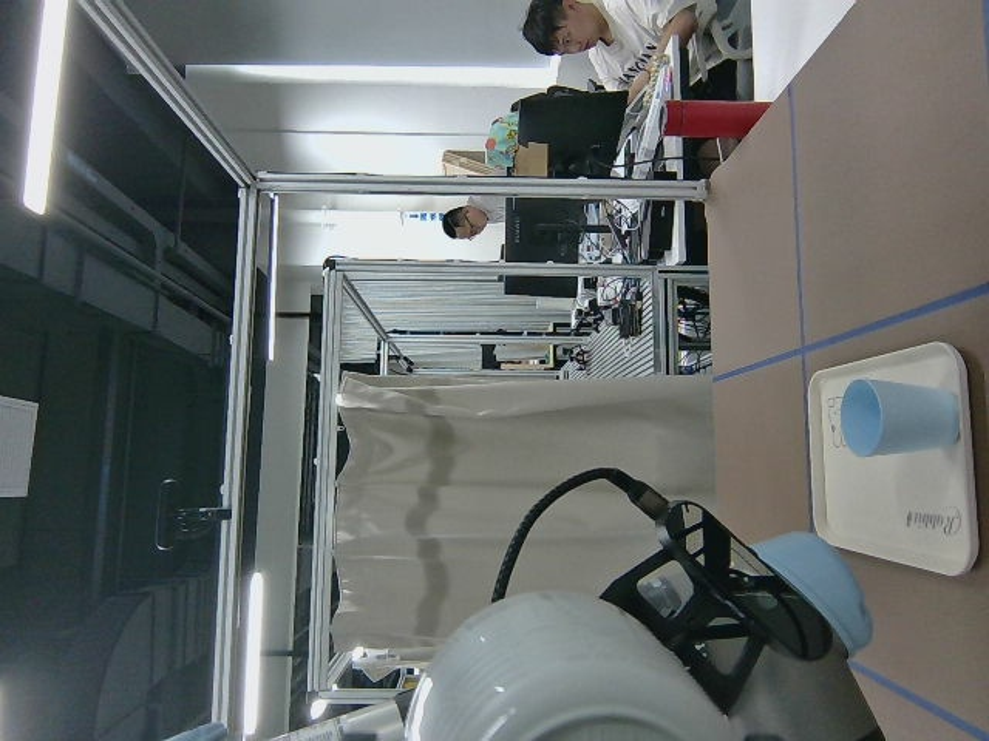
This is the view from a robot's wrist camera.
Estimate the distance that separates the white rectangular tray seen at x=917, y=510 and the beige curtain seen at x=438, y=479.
1.38 meters.
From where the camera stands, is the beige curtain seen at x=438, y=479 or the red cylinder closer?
The red cylinder.
